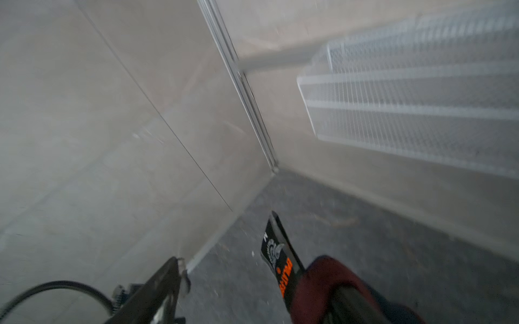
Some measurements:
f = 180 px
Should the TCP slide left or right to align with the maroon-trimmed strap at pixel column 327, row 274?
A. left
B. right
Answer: B. right
